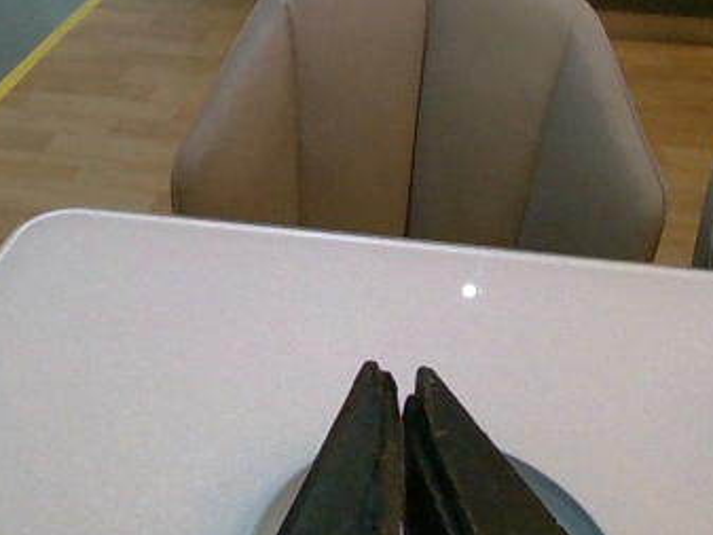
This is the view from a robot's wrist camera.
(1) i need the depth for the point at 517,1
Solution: 84 centimeters.
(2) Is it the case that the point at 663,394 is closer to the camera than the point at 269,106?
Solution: Yes.
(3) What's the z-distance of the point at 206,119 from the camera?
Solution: 80 centimeters.
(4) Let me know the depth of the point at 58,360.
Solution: 61 centimeters.
